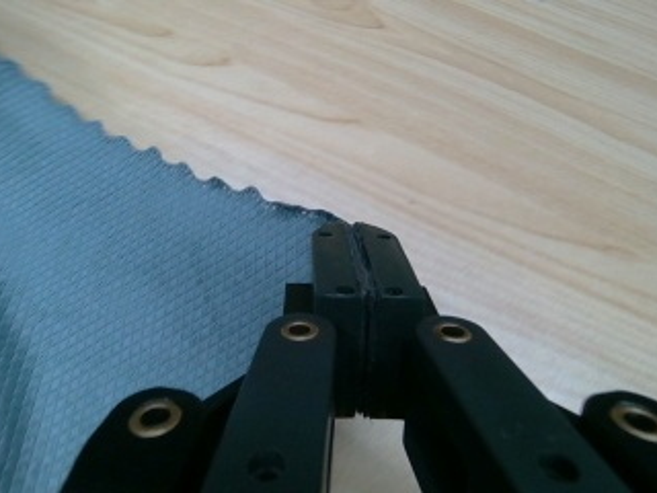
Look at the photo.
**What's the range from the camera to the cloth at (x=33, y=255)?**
13.2 cm.

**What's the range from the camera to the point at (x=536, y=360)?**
14.2 cm.

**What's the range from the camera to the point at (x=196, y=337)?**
11.5 cm.

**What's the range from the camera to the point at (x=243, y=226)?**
12.9 cm.

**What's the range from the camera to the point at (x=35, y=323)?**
11.6 cm.

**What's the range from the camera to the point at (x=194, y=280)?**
12.4 cm.

